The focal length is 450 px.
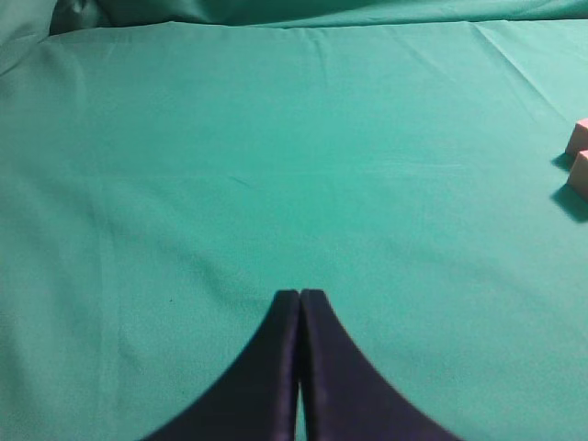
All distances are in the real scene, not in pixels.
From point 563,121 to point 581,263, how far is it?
0.587ft

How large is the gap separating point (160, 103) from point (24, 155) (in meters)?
0.12

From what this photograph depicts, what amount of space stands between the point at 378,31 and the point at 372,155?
25.7 centimetres

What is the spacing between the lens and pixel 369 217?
12.65 inches

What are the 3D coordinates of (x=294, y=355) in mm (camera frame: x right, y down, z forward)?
(0, 30, 91)

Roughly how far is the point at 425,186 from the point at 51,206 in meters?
0.27

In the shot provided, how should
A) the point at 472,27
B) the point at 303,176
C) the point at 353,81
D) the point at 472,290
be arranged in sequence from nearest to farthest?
the point at 472,290
the point at 303,176
the point at 353,81
the point at 472,27

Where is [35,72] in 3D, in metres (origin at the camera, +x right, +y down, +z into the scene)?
(-0.269, -0.139, 0.474)

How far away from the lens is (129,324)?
25.5 centimetres

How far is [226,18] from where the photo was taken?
0.58 meters

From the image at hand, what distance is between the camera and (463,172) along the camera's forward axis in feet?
1.18

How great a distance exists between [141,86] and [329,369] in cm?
43.3

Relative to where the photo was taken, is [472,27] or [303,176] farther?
[472,27]

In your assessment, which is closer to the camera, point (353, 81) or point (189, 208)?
point (189, 208)

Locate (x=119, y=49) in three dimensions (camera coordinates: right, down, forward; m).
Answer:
(-0.199, -0.179, 0.521)

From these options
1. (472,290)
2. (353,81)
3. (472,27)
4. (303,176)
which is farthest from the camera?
(472,27)

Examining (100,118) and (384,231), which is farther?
(100,118)

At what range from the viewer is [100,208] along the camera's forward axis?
12.70 inches

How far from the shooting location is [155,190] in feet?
1.11

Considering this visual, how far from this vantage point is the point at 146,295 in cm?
26.9

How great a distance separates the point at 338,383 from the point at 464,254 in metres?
0.25

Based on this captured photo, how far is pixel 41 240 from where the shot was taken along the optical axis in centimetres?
29.7

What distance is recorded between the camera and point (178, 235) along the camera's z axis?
0.30 metres
